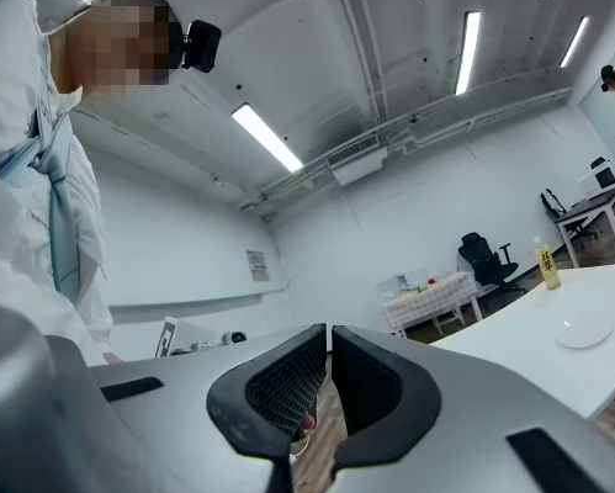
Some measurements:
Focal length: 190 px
Using depth, how far is point [171, 162] from point [415, 276]? Use metres. No need to be exact. Just the number.
Answer:
3.4
Using depth, how far is point [372, 169] from point [316, 199]? Use metres. No need to be exact. Just the number.
Answer:
1.2
Using depth, how far is point [201, 270] from point [367, 236]? Use metres. No need to be exact. Just the number.
Answer:
2.6
Which of point [201, 270] and point [372, 169] is the camera farther from?
Answer:
point [372, 169]
How far from the camera would you say point [383, 167] is? Use metres. No need to be exact. Just the number.
Answer:
3.1
Compare the depth of point [367, 236] and point [316, 199]. Which is farther?
Answer:
point [316, 199]
Does point [415, 276] lie beyond 1 metre of the camera?
Answer:
yes
What's the camera depth reading for point [171, 162]? Use metres. No need to be exact. Just the number.
Answer:
2.0
